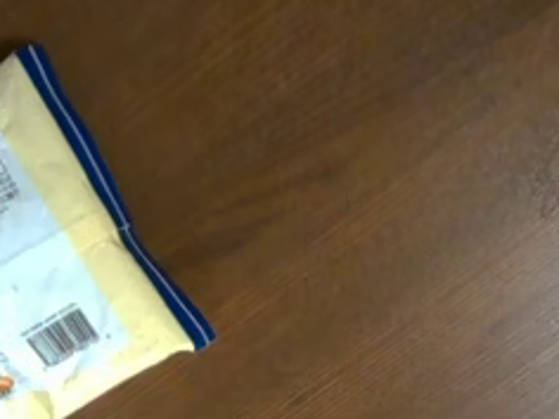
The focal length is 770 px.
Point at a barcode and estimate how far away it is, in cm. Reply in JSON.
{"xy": [65, 334], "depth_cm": 30.9}
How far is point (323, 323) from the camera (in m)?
0.347
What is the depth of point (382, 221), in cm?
34.0
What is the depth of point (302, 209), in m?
0.336
